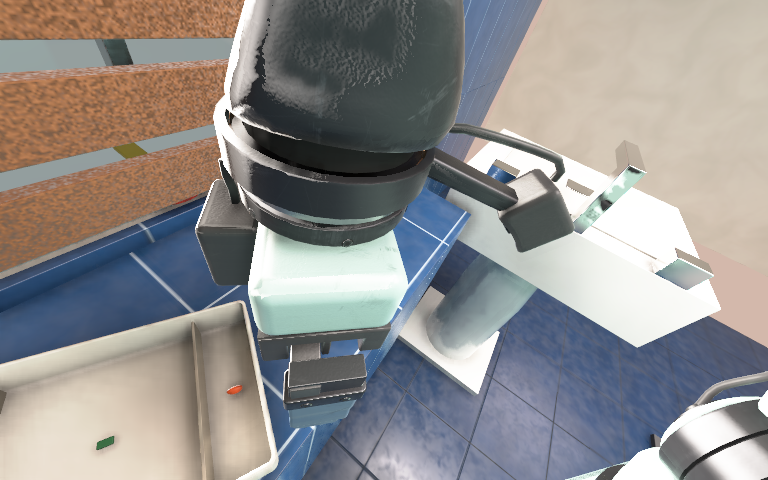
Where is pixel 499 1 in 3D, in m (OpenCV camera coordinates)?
(0.452, -0.934, 1.056)

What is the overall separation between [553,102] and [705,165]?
1.39m

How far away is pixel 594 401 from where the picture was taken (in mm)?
1288

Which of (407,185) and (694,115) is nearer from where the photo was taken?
(407,185)

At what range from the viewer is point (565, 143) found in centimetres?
286.5

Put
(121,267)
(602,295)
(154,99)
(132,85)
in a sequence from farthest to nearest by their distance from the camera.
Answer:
(602,295) > (121,267) > (154,99) > (132,85)

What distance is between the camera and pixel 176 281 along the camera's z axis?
38.8cm

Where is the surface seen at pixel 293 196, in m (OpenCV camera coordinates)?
(-0.023, -0.011, 0.069)

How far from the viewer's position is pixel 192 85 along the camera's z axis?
342 millimetres

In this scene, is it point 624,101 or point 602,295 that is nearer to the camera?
point 602,295

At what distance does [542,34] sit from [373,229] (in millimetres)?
3453

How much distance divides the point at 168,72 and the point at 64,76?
0.291 feet

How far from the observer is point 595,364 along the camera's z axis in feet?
4.70

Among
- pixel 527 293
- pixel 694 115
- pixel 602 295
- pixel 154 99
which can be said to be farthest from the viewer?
pixel 694 115

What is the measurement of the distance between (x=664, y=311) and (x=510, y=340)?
94.1 cm

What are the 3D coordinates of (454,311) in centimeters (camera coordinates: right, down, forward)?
(28.3, 28.7, 108.1)

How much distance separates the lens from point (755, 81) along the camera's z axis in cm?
203.0

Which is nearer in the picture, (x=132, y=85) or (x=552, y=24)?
(x=132, y=85)

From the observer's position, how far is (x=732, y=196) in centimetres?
239.8

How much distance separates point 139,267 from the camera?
0.39 metres

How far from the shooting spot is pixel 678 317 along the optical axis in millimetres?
550

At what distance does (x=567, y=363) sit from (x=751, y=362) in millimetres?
1419

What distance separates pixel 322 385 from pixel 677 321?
784 millimetres
